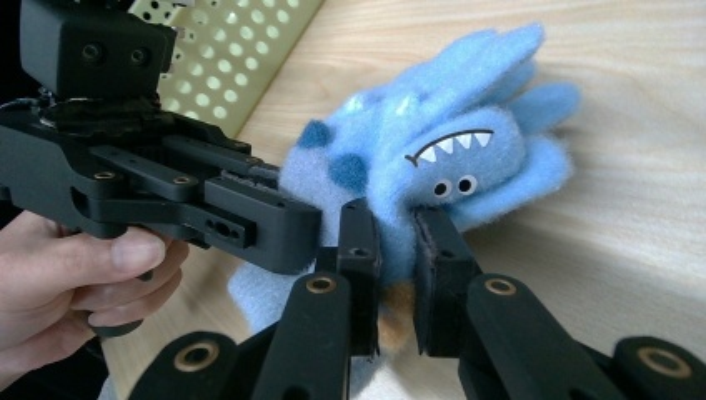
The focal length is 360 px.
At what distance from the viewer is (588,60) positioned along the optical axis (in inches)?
5.38

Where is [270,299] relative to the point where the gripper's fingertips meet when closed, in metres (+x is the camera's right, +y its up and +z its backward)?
(-0.037, -0.027, -0.011)

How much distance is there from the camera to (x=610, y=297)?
0.10 m

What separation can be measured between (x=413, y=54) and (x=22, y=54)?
0.571 ft

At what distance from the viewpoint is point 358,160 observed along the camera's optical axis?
102mm

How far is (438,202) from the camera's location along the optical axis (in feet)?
0.29

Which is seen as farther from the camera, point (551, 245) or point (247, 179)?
point (247, 179)

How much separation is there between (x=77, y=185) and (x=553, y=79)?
0.577ft

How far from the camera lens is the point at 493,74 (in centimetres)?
8.6

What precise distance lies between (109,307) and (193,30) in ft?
0.59

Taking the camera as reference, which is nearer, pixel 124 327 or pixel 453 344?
pixel 453 344

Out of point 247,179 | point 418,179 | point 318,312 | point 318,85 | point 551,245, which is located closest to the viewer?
point 318,312

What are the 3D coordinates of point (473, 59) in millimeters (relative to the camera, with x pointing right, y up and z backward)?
(31, 36, -91)

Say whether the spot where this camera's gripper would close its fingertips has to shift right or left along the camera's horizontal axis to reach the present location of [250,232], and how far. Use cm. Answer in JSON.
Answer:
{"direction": "left", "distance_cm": 4.1}

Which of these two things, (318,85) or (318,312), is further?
(318,85)

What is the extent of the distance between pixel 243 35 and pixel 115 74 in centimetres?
13.2

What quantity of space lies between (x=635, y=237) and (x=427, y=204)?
2.66 inches

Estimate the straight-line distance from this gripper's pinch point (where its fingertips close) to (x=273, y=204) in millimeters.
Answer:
34

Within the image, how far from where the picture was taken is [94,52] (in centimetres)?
14.4

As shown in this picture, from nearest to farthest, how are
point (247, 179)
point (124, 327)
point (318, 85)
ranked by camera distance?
point (247, 179) < point (124, 327) < point (318, 85)

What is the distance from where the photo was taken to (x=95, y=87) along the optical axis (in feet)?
0.50

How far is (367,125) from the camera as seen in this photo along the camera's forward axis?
4.09 inches

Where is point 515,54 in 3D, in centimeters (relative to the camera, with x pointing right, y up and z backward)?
(3.8, 3.4, -8.5)

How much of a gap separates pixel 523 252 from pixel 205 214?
0.351 feet

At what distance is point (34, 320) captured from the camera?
0.487ft

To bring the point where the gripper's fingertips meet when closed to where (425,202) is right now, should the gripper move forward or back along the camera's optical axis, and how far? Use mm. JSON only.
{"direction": "back", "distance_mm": 25}

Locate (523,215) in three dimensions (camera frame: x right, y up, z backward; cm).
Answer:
(6.0, -0.6, -12.7)
